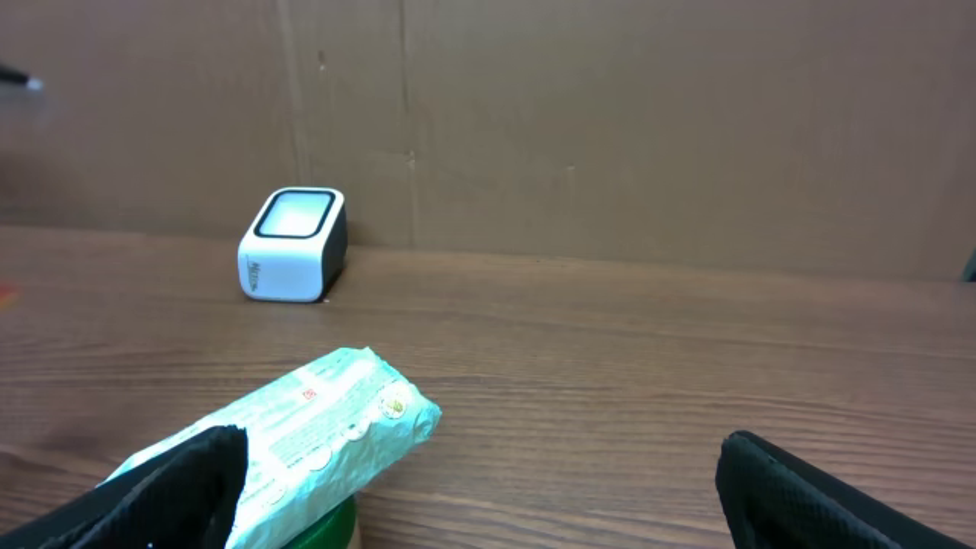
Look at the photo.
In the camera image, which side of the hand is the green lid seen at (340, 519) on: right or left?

left

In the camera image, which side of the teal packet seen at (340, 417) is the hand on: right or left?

right

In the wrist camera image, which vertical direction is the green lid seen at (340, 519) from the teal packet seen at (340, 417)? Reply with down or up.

down

